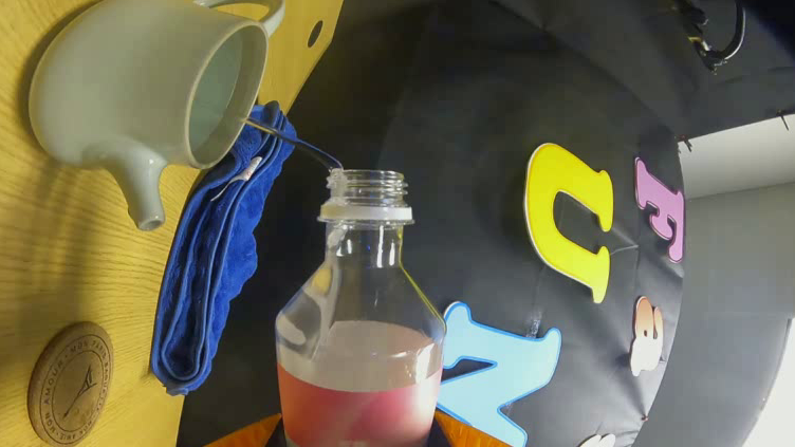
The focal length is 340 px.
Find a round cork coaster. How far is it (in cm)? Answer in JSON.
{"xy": [82, 362], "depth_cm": 11.7}
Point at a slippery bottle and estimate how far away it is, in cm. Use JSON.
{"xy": [359, 328], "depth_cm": 9.8}
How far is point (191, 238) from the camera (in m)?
0.228
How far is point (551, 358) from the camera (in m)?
0.564
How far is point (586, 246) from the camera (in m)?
0.614
